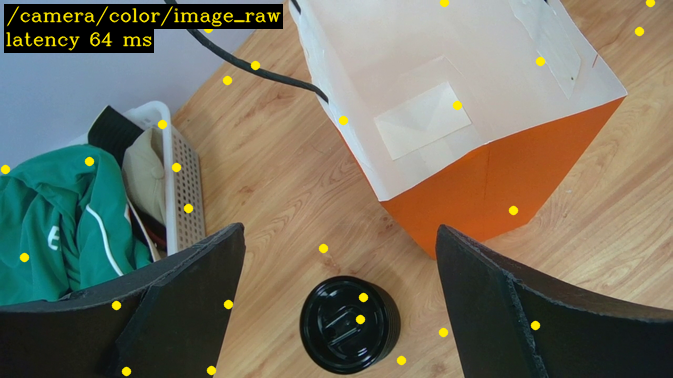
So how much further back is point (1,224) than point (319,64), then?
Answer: 17.2 cm
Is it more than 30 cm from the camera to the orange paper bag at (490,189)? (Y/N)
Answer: N
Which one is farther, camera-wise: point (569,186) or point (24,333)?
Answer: point (569,186)
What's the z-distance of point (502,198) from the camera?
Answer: 23.8 cm
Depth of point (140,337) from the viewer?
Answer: 7.2 cm
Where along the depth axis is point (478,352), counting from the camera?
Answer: 10.2 cm
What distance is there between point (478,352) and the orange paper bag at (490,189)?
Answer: 12.7 cm
